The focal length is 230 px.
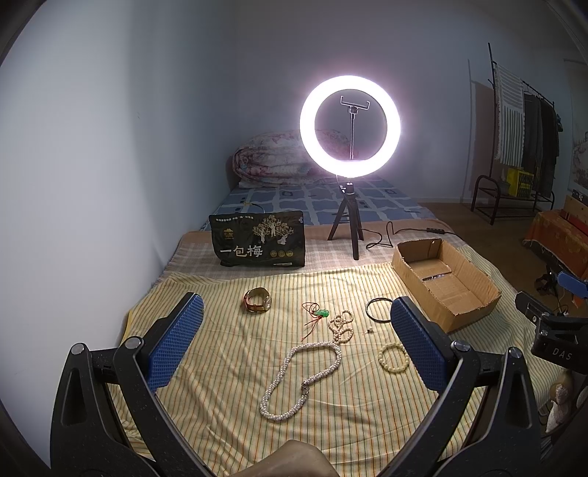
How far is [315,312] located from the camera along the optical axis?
1.413ft

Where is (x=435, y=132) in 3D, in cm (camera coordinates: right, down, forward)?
(130.3, -91.0, 164.8)

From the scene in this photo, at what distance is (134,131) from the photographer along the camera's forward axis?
42.5 cm

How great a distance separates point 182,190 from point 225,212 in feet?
1.03

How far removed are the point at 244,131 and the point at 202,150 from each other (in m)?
0.86

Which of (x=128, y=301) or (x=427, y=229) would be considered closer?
(x=128, y=301)

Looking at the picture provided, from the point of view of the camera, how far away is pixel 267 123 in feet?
5.36

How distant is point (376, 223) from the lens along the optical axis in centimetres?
78.5

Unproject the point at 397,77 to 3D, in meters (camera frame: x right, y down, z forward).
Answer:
(0.869, -1.290, 1.435)

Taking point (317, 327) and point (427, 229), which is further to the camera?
point (427, 229)

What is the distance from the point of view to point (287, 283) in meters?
0.51

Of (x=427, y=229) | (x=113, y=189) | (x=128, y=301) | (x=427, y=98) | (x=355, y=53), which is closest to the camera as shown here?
(x=113, y=189)

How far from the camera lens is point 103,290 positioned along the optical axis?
321 mm

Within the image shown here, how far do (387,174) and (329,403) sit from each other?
1.92 metres

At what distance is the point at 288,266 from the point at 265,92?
4.938 feet

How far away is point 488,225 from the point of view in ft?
4.71

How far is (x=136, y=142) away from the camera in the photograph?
443 millimetres

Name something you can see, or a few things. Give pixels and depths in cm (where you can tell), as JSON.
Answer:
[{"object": "yellow striped cloth", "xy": [228, 367], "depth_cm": 31.5}, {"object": "tripod", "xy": [350, 205], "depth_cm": 59.5}, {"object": "black ring bangle", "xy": [379, 310]}, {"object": "cream bead bracelet", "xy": [392, 357]}, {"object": "small bead string", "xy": [339, 325]}, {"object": "long pearl necklace", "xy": [294, 382]}]
